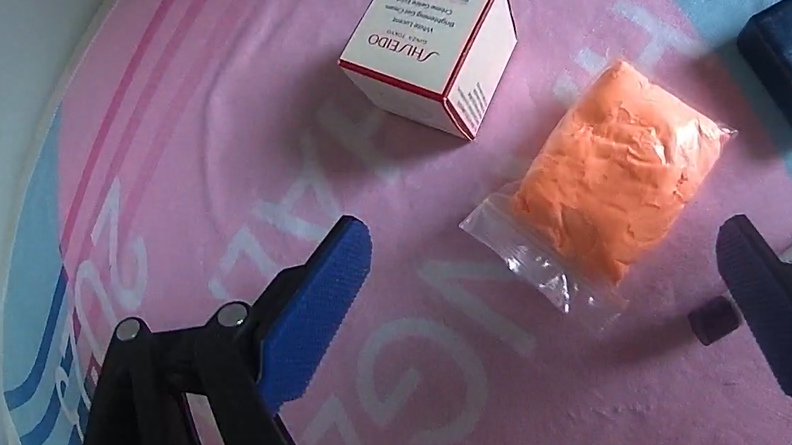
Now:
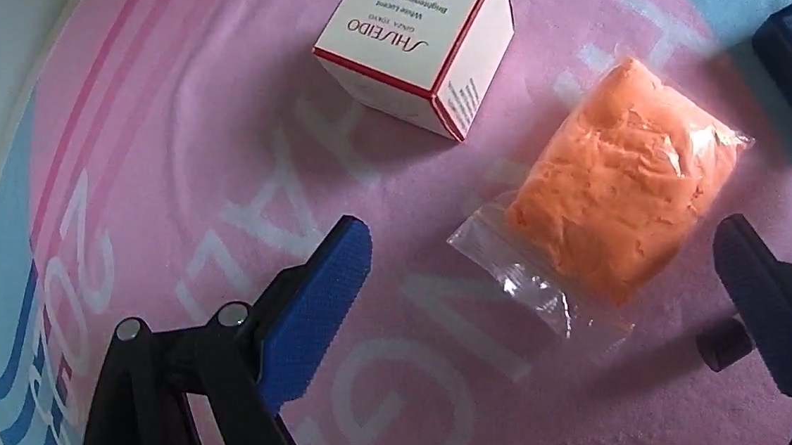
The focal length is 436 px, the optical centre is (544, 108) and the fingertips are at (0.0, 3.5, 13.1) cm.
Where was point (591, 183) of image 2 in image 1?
[585, 172]
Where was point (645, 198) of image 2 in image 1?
[634, 185]
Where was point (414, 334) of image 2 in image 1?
[430, 313]
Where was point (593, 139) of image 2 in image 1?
[586, 133]
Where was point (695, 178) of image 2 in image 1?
[679, 166]
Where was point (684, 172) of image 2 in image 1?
[669, 161]
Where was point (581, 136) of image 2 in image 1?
[576, 131]
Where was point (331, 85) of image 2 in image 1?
[355, 92]
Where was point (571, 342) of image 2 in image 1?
[572, 317]
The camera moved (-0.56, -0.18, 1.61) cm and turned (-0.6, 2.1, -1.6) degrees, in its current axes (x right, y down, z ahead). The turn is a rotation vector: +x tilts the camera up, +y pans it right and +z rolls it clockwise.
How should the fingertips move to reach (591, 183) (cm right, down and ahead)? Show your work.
In image 1: (585, 172)
Lens distortion: small
Without the rotation = (585, 172) rotated by (0.6, -2.1, 1.6) degrees = (567, 168)
Shift in x = 567 − 591 = -24 px
Pixels from centre = 567 − 544 = 23 px
Depth = (focal length × move right − pixels from centre × move ahead) / shift = (436 × (-0.56) − 23 × 1.61) / (-24) = (-244.16 − 37.03) / (-24) = -281.19 / (-24) = 11.7 cm
Right of the camera = (x − centre x) × depth / focal length = (591 − 544) × 11.7 / 436 = 1.3 cm
Down from the camera = (y − centre y) × depth / focal length = (183 − 108) × 11.7 / 436 = 2.0 cm
Offset = (right, down, depth) − fingertips = (1.3, 2.0, 11.7) − (0.0, 3.5, 13.1) = (1.3, -1.5, -1.4) cm
Between the fingers? maybe
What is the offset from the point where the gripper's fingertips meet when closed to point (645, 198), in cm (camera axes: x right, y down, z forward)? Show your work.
In image 1: (634, 185)
Lens distortion: small
Without the rotation = (634, 185) rotated by (0.6, -2.1, 1.6) degrees = (615, 182)
Shift in x = 615 − 645 = -30 px
Pixels from centre = 615 − 544 = 71 px
Depth = (focal length × move right − pixels from centre × move ahead) / shift = (436 × (-0.56) − 71 × 1.61) / (-30) = (-244.16 − 114.31) / (-30) = -358.47 / (-30) = 11.9 cm
Right of the camera = (x − centre x) × depth / focal length = (645 − 544) × 11.9 / 436 = 2.8 cm
Down from the camera = (y − centre y) × depth / focal length = (198 − 108) × 11.9 / 436 = 2.5 cm
Offset = (right, down, depth) − fingertips = (2.8, 2.5, 11.9) − (0.0, 3.5, 13.1) = (2.8, -1.0, -1.2) cm
Between the fingers? maybe
